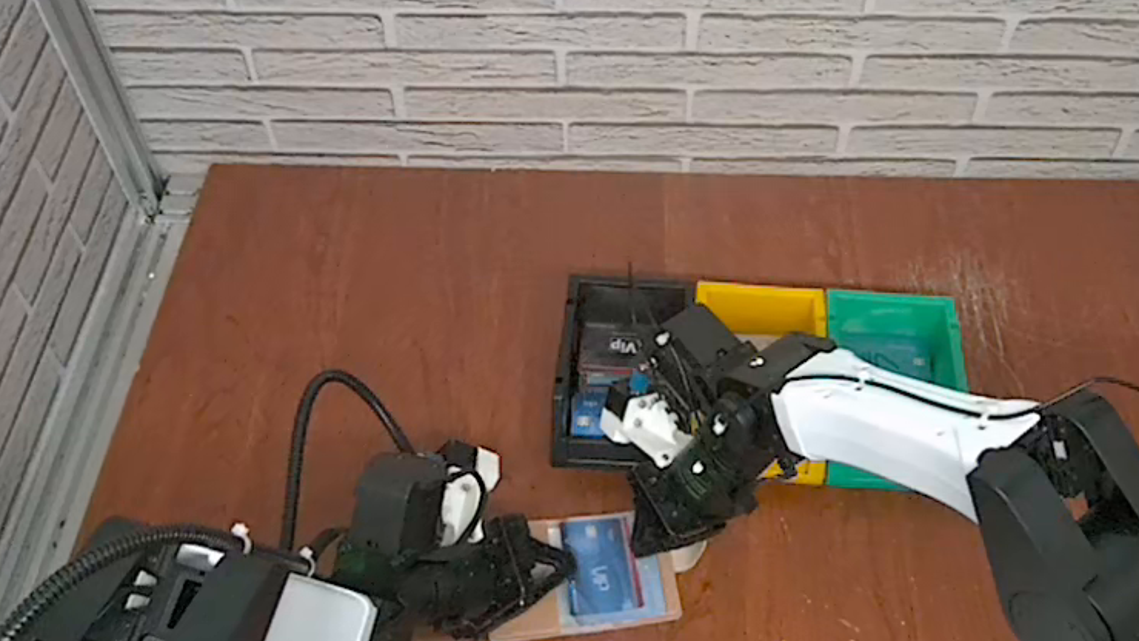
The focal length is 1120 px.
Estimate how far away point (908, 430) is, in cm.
64.2
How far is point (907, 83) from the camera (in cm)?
118.9
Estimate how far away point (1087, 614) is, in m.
0.556
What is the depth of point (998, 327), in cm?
113.2
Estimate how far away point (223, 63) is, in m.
1.159
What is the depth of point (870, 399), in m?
0.678
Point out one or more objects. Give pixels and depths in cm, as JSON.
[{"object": "black storage bin", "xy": [605, 322], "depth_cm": 109.6}]
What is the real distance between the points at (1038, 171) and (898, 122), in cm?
18.5
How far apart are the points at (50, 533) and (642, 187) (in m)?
0.674
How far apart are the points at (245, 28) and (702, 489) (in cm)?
67.0
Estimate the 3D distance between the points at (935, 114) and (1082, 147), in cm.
18.2
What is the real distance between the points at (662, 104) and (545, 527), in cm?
48.9
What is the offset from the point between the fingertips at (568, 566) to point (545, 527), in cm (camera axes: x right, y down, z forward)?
-2.2, -2.6, 3.2
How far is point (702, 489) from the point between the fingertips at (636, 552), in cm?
13.3
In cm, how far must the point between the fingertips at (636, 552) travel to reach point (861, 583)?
19.3
